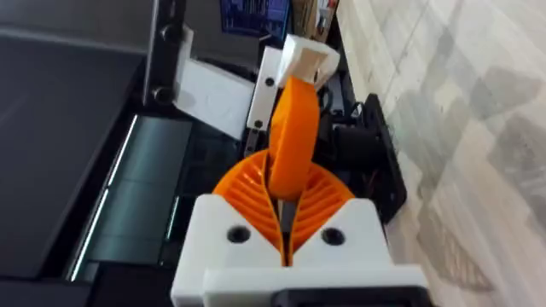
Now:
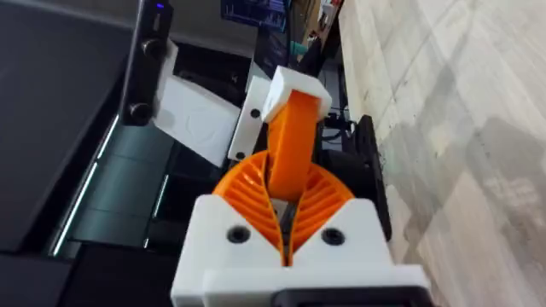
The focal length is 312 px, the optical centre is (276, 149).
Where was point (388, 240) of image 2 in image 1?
[405, 204]
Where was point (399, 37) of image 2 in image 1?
[396, 15]
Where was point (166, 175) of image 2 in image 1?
[177, 197]
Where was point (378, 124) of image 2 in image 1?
[384, 99]
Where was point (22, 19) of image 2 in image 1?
[31, 54]
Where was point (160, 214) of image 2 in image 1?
[173, 236]
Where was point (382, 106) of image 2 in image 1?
[386, 81]
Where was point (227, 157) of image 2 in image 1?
[246, 127]
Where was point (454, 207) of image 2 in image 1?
[465, 152]
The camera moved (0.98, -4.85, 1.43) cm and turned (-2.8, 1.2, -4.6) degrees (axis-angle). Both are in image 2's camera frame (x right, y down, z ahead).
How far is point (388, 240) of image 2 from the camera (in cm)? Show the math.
In image 1: (405, 204)
Lens distortion: small
Corrected for the turn = (405, 204) rotated by (2.8, -1.2, 4.6) degrees = (392, 198)
Shift in y = 198 − 240 = -42 px
Pixels from centre = 198 − 149 = 49 px
Depth = (focal length × move down − pixels from centre × move ahead) ÷ shift = (312 × (-4.85) − 49 × 1.43) ÷ (-42) = (-1513.2 − 70.07) ÷ (-42) = -1583.27 ÷ (-42) = 37.7 cm
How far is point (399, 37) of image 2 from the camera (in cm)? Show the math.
In image 1: (396, 15)
Lens distortion: small
Corrected for the turn = (396, 15) rotated by (2.8, -1.2, 4.6) degrees = (402, 8)
Shift in y = 8 − 37 = -29 px
Pixels from centre = 8 − 149 = -141 px
Depth = (focal length × move down − pixels from centre × move ahead) ÷ shift = (312 × (-4.85) − (-141) × 1.43) ÷ (-29) = (-1513.2 − (-201.63)) ÷ (-29) = -1311.57 ÷ (-29) = 45.2 cm
